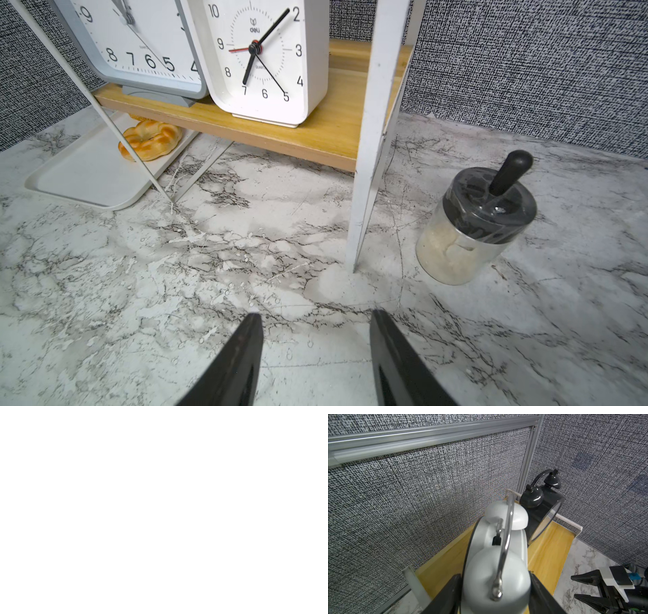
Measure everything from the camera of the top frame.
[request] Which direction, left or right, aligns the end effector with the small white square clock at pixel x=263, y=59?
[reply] left
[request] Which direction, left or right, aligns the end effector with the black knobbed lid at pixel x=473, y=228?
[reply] right
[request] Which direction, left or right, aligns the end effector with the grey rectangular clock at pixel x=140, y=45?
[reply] left
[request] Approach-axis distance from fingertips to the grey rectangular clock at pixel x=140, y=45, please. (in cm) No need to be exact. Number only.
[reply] 16
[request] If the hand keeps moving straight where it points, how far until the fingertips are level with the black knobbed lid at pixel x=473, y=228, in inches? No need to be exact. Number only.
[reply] 4
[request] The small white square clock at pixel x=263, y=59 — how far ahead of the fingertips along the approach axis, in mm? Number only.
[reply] 118
